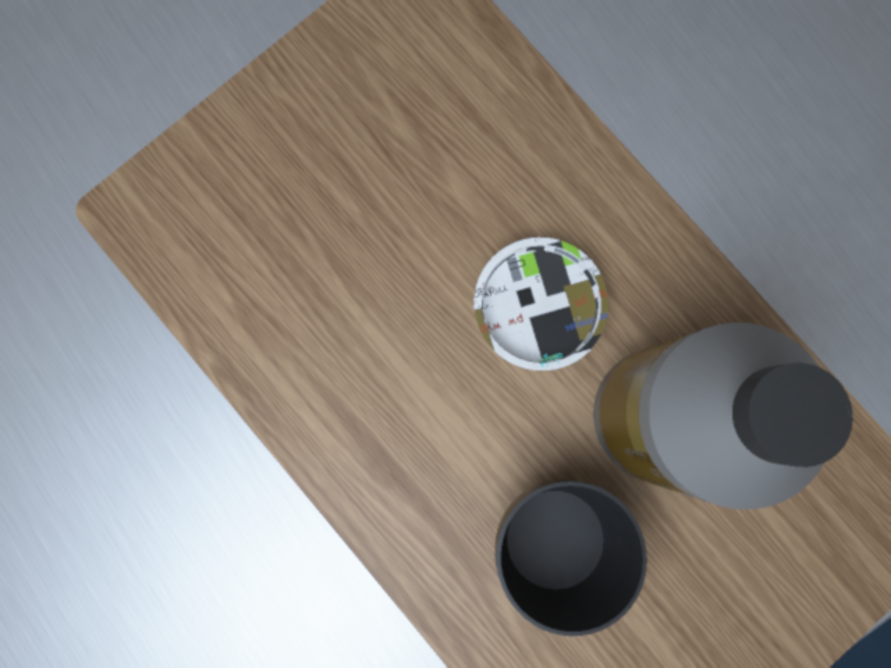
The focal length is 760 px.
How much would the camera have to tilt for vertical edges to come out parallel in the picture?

84°.

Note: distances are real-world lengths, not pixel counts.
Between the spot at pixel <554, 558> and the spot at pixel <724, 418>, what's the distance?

141 mm.

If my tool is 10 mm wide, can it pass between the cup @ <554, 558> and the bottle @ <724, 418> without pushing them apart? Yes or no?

Yes.

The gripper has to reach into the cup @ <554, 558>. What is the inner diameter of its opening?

57 mm.

